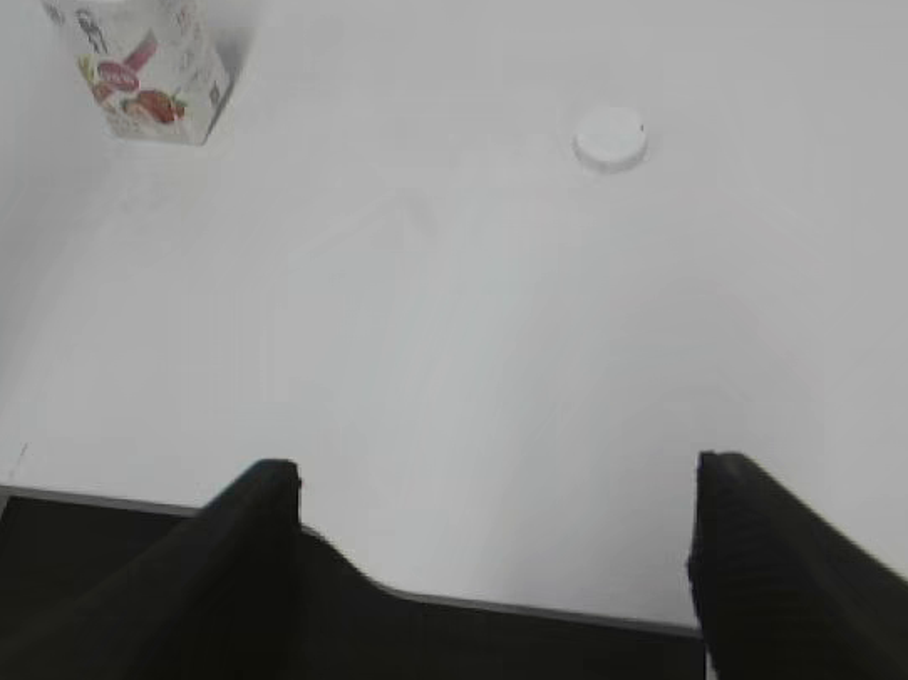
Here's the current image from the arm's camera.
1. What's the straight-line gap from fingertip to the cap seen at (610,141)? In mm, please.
The cap seen at (610,141) is 356 millimeters away.
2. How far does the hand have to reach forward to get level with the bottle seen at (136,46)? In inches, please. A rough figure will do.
13 inches in the pointing direction.
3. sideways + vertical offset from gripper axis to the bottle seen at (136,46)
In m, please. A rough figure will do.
It's 0.17 meters left and 0.04 meters up in the gripper's frame.
